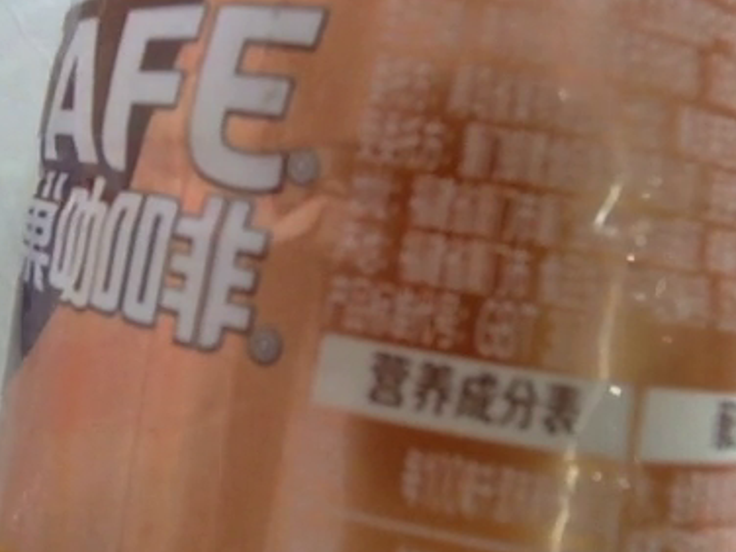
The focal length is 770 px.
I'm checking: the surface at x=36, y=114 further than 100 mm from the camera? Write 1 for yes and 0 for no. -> 1
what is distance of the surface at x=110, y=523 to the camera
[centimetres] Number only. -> 5.0
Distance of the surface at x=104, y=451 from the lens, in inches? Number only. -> 2.0
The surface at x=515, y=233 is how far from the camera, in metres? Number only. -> 0.048
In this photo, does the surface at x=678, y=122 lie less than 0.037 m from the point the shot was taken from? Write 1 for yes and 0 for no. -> 0
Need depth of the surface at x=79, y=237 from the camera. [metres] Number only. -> 0.055
